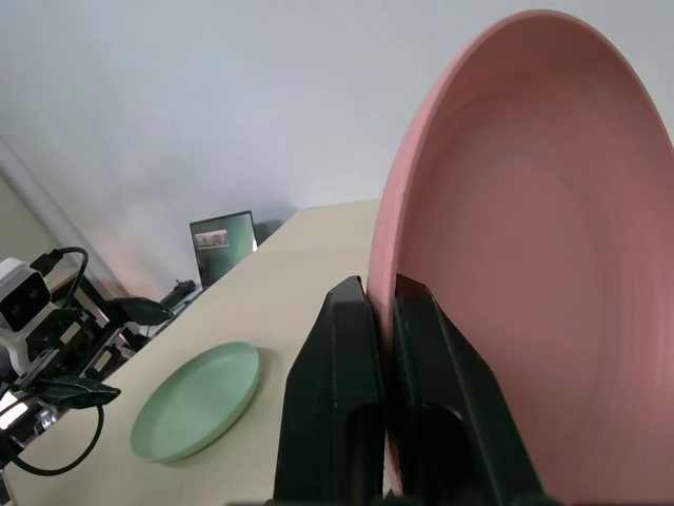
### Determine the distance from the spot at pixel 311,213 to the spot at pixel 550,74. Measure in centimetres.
Taking depth into account, the spot at pixel 311,213 and the spot at pixel 550,74 are 79.5 centimetres apart.

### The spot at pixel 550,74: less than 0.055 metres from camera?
No.

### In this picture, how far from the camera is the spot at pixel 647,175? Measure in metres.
Along the camera's viewing axis, the spot at pixel 647,175 is 0.170 metres out.

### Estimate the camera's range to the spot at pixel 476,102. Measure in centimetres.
From where the picture was taken, the spot at pixel 476,102 is about 12.4 centimetres away.

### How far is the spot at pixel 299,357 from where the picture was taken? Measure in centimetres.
From the lens, the spot at pixel 299,357 is about 6.9 centimetres away.

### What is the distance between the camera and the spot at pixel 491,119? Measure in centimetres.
Measured from the camera, the spot at pixel 491,119 is 13.4 centimetres away.

